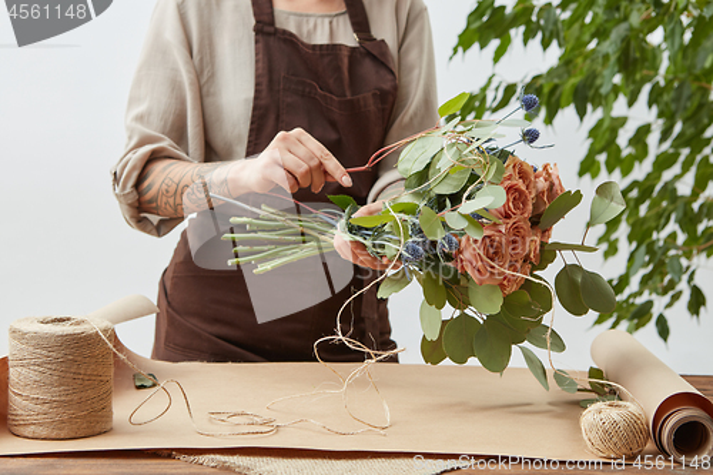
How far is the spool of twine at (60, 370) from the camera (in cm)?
165.0
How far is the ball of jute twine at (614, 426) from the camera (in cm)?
164.0
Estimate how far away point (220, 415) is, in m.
1.726
